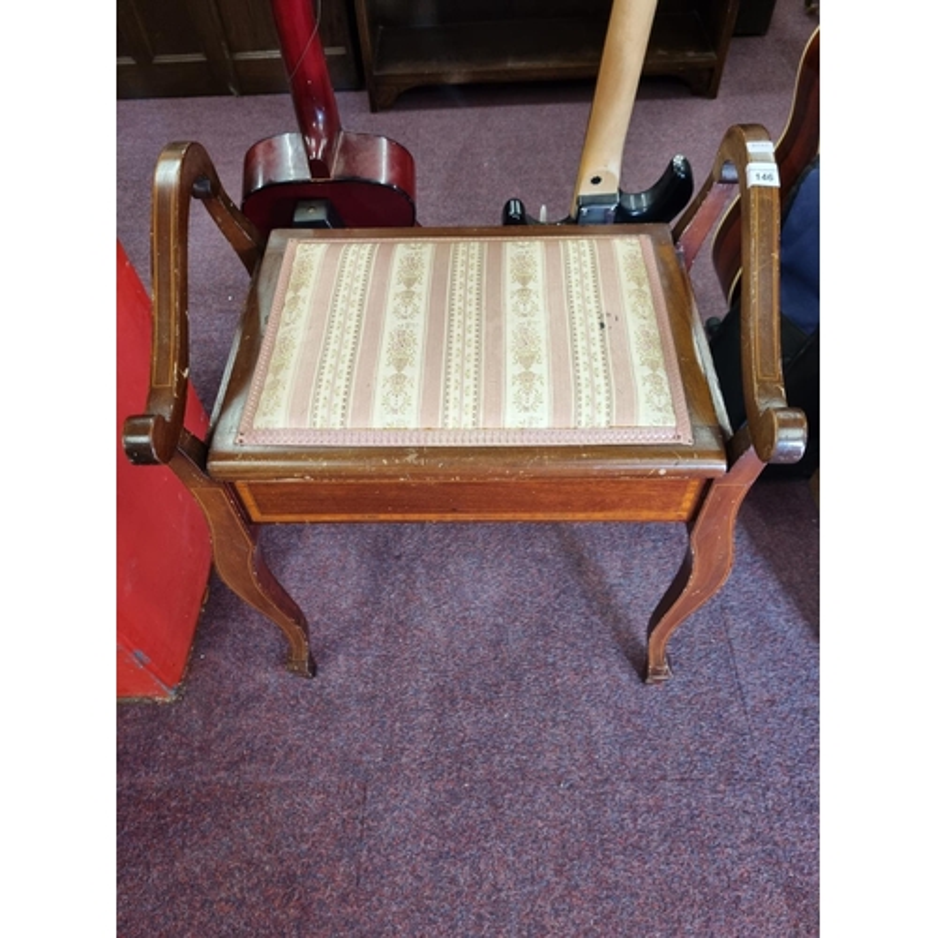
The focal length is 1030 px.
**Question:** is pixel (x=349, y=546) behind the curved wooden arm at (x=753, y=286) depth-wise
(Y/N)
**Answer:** Y

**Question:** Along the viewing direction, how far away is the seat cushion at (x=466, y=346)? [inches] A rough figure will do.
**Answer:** around 37 in

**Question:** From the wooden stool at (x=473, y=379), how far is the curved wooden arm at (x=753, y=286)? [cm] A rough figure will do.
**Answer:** around 25 cm

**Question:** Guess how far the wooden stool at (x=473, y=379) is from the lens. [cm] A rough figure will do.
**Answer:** around 90 cm

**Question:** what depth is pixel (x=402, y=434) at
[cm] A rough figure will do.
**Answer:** around 88 cm

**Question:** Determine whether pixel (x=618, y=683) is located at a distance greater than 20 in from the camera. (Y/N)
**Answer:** Y

